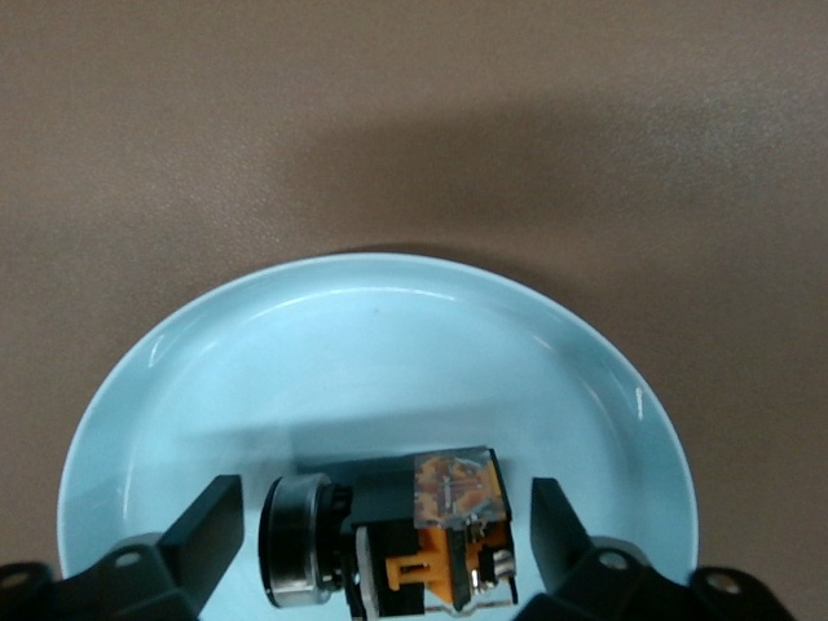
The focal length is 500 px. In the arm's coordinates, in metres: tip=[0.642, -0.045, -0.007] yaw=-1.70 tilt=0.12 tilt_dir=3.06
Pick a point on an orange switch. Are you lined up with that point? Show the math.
Orange switch: at (427, 537)
Going straight down, the gripper lands at: (386, 505)
Offset right in the image ~ 0.012 m
Offset up in the image ~ 0.013 m (as if seen from straight overhead; perspective puts the point's pixel below the landing spot)
Image right, in the arm's axes = (cos(yaw), sin(yaw)) = (cos(-1.70), sin(-1.70)) = (-0.129, -0.992)
Image up, in the arm's axes = (-sin(yaw), cos(yaw)) = (0.992, -0.129)
Move = offset right * image right + offset up * image up = 0.012 * (-0.129, -0.992) + 0.013 * (0.992, -0.129) = (0.011, -0.014) m
Goal = tip + move = (0.642, -0.045) + (0.011, -0.014) = (0.653, -0.059) m
Distance to move = sqrt(0.011**2 + (-0.014)**2) = 0.018 m
Lined up (within 0.02 m)? 0.018 < 0.02, so yes
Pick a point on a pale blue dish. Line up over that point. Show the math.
Pale blue dish: at (324, 349)
Going straight down, the gripper lands at: (386, 505)
Offset right in the image ~ -0.016 m
Offset up in the image ~ 0.055 m
Image right, in the arm's axes = (cos(yaw), sin(yaw)) = (cos(-1.70), sin(-1.70)) = (-0.129, -0.992)
Image up, in the arm's axes = (-sin(yaw), cos(yaw)) = (0.992, -0.129)
Move = offset right * image right + offset up * image up = -0.016 * (-0.129, -0.992) + 0.055 * (0.992, -0.129) = (0.057, 0.009) m
Goal = tip + move = (0.642, -0.045) + (0.057, 0.009) = (0.699, -0.036) m
Distance to move = sqrt(0.057**2 + 0.009**2) = 0.058 m
Lined up before moving (within 0.02 m)? 0.058 >= 0.02, so no
